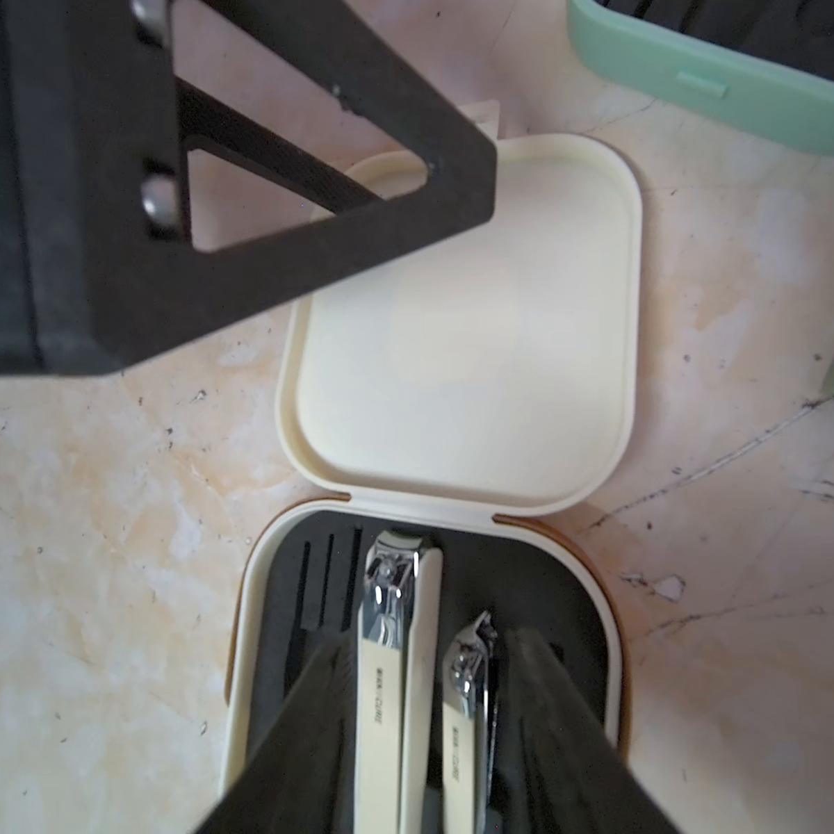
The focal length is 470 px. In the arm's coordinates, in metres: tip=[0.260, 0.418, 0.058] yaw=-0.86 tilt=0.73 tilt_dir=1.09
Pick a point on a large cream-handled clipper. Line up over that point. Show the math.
Large cream-handled clipper: pixel (404, 566)
Where the gripper would land: (457, 642)
Offset right in the image ≈ -0.013 m
Offset up in the image ≈ 0.018 m
Image right, in the arm's axes = (cos(yaw), sin(yaw)) = (cos(-0.86), sin(-0.86)) = (0.652, -0.758)
Image up, in the arm's axes = (-sin(yaw), cos(yaw)) = (0.758, 0.652)
Move = offset right · image right + offset up · image up = -0.013 · (0.652, -0.758) + 0.018 · (0.758, 0.652) = (0.005, 0.022) m
Goal = tip + move = (0.260, 0.418) + (0.005, 0.022) = (0.265, 0.440) m
Distance to move = √(0.005² + 0.022²) = 0.023 m
Lined up already (within 0.02 m)? 0.023 ≥ 0.02, so no
